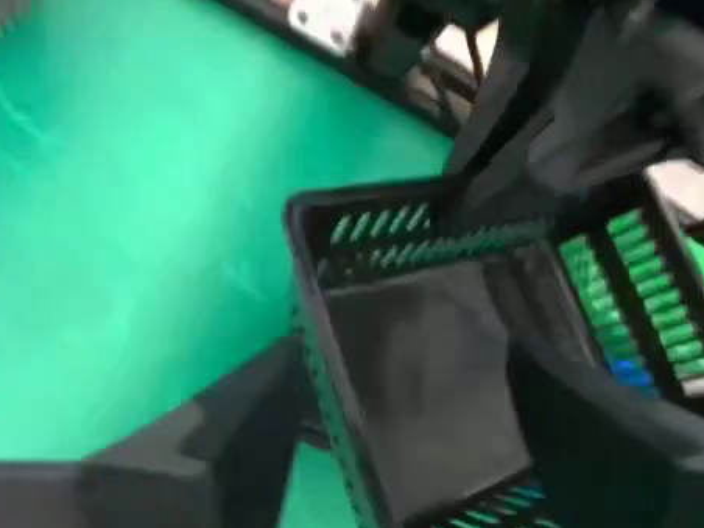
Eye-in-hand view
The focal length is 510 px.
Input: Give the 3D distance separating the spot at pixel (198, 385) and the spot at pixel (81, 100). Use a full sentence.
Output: Measured in 3D, the distance from the spot at pixel (198, 385) to the spot at pixel (81, 100) is 19.2 cm.
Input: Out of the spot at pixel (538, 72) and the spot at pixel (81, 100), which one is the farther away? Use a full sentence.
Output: Between the spot at pixel (538, 72) and the spot at pixel (81, 100), the one lying at greater depth is the spot at pixel (81, 100).
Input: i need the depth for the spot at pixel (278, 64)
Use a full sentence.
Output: The spot at pixel (278, 64) has a depth from the camera of 38.8 cm.
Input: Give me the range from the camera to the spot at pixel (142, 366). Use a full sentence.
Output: The image puts the spot at pixel (142, 366) at a depth of 28.4 cm.
